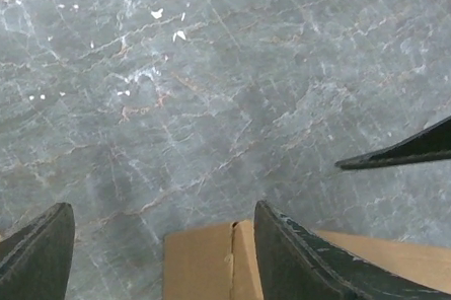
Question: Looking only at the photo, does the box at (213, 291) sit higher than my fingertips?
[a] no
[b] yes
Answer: a

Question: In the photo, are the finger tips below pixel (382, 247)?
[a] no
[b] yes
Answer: a

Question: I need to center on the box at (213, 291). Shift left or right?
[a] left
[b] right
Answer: b

